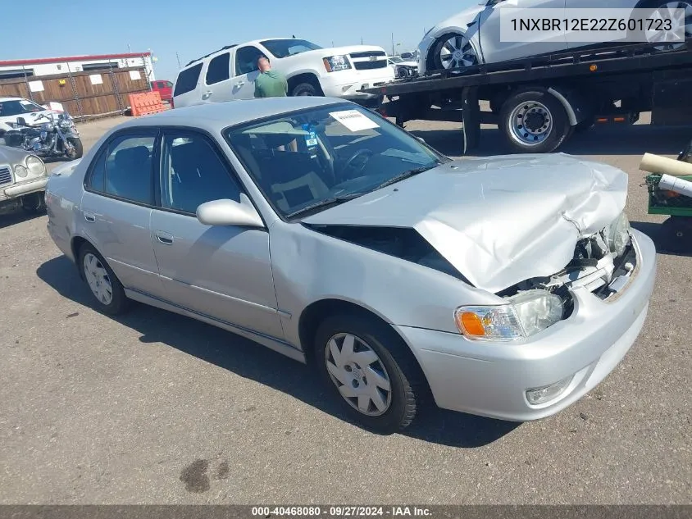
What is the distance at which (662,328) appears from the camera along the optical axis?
12.2 feet

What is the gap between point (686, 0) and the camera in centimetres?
748

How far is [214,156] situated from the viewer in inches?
141

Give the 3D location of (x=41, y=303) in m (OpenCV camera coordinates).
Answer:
(-2.86, 0.41, 5.45)

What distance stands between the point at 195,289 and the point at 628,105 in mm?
7631

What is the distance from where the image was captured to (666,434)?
278 cm

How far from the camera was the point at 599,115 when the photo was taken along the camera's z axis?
8.72m

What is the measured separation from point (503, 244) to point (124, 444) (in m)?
2.31

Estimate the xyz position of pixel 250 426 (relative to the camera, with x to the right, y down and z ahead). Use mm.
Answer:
(-535, 936, 3254)

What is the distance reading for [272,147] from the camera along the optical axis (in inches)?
143

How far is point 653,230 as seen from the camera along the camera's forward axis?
542 cm

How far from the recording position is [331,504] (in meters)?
2.63

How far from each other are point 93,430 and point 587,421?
2.74m

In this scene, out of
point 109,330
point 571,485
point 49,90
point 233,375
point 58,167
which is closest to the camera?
point 571,485

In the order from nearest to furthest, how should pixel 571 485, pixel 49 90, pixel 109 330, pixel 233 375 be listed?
pixel 571 485 → pixel 233 375 → pixel 109 330 → pixel 49 90

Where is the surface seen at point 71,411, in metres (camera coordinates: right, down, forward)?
(-1.70, 0.94, 3.61)

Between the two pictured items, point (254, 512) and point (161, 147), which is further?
point (161, 147)

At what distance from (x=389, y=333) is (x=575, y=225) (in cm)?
110

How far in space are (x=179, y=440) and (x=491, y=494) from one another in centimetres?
169

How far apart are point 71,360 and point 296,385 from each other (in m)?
1.83

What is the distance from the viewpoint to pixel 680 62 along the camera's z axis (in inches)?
293

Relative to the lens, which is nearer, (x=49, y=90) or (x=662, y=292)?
(x=662, y=292)

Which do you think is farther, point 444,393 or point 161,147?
point 161,147
